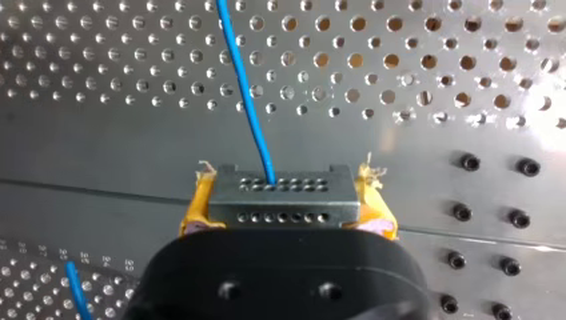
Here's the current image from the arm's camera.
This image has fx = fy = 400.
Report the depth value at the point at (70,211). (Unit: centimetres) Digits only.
30.8
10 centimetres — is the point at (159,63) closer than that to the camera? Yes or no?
no
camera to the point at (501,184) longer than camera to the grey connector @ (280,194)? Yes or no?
yes
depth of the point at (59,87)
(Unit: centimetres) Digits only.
28.6
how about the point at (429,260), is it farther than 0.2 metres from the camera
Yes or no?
yes
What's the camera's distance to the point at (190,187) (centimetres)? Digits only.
27.8
